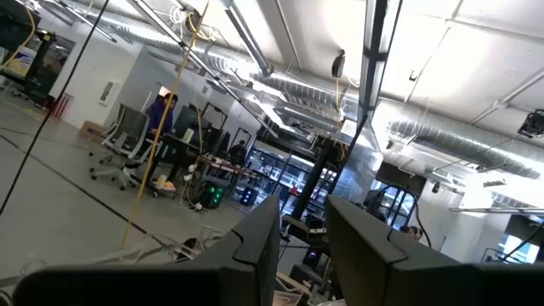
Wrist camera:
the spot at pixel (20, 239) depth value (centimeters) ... 182.3
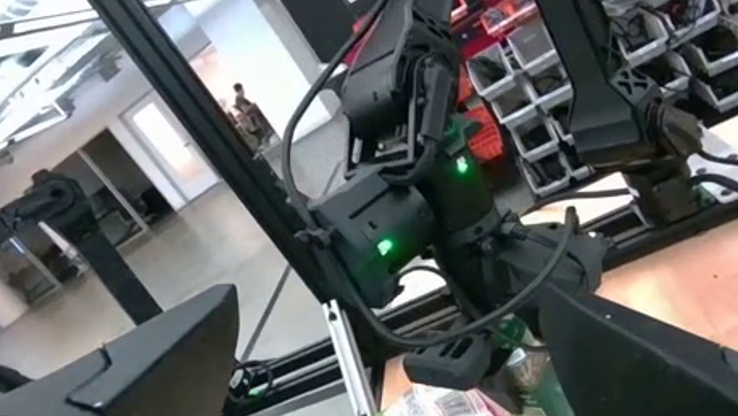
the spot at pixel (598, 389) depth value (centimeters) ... 8.8
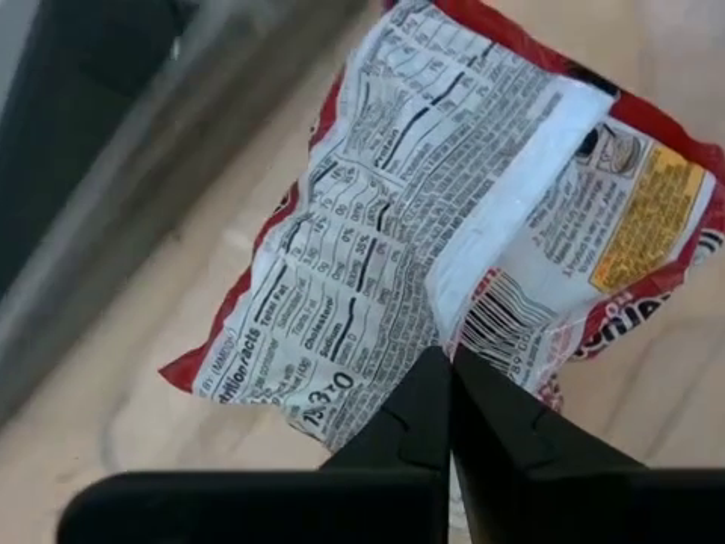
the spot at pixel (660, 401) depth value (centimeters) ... 20.6
